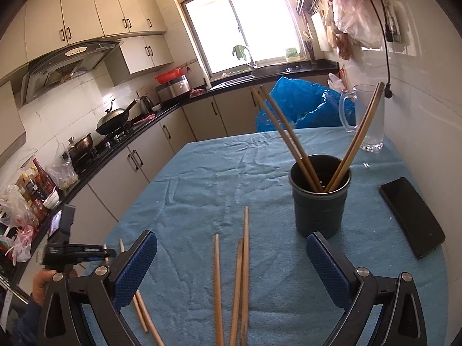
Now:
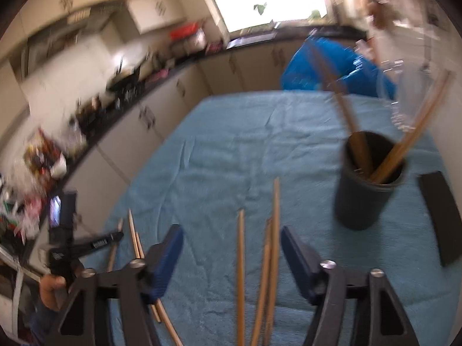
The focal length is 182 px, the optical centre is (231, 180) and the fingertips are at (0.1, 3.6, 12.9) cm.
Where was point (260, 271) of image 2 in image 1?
[234, 281]
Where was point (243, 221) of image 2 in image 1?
[218, 242]
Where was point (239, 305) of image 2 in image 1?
[217, 312]
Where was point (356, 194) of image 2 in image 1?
[311, 209]
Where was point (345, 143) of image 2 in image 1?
[294, 167]
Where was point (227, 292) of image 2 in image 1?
[206, 302]
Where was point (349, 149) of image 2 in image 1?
[300, 171]
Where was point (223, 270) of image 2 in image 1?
[202, 283]
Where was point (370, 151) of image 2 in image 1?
[315, 169]
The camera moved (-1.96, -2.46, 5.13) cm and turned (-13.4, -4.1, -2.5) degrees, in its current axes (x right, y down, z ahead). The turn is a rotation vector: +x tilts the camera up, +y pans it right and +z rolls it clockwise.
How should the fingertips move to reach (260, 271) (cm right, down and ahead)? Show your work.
Match in image 1: (234, 281)
Lens distortion: too large to triangulate
Depth ≈ 20.2 cm
Right of the camera ≈ 3.7 cm
Down from the camera ≈ 11.3 cm
From the fingertips = (right, down, depth) - fingertips = (3.7, 11.3, 20.2) - (0.1, 3.6, 12.9) = (3.6, 7.7, 7.3) cm
Between the fingers? no
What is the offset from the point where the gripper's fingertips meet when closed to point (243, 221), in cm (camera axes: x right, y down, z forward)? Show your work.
Match in image 1: (218, 242)
Lens distortion: too large to triangulate
Depth ≈ 25.6 cm
Right of the camera ≈ 1.8 cm
Down from the camera ≈ 6.0 cm
From the fingertips = (right, down, depth) - fingertips = (1.8, 6.0, 25.6) - (0.1, 3.6, 12.9) = (1.7, 2.4, 12.7) cm
Between the fingers? no
